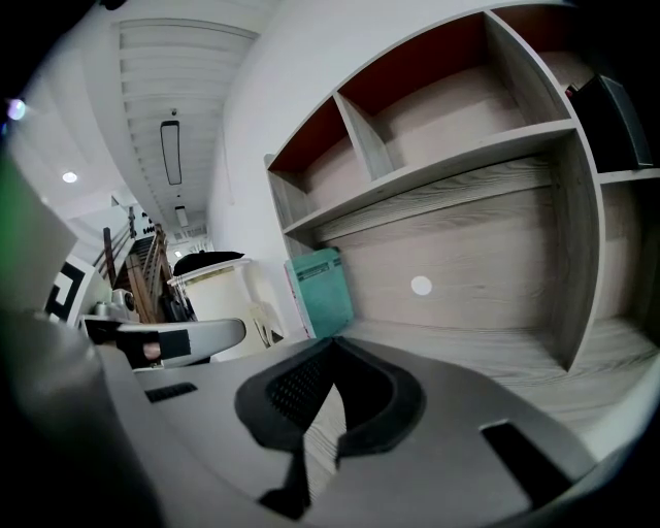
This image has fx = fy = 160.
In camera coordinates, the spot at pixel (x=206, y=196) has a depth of 2523 millimetres.
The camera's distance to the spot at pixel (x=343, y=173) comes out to 400 millimetres.
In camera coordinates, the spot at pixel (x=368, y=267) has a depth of 431 millimetres.
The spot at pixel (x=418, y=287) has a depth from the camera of 348 millimetres.
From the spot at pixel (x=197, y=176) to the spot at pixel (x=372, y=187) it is 3339 millimetres.
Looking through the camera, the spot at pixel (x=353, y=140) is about 221 millimetres away.
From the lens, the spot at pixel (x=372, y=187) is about 224 millimetres away.
